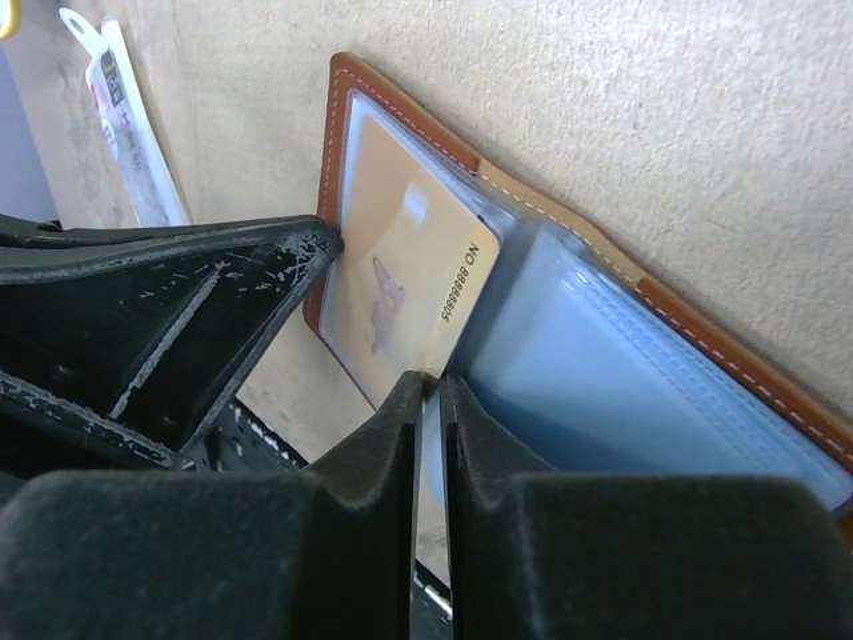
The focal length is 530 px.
The brown card holder located at (x=824, y=427) lies, in relation to the golden tan credit card located at (x=404, y=286), on the right side of it in the image.
In distance from the camera, the golden tan credit card located at (x=404, y=286) compared with the brown card holder located at (x=824, y=427) is farther.
The vertical direction in the picture that takes the brown card holder located at (x=824, y=427) to the golden tan credit card located at (x=404, y=286) is up.
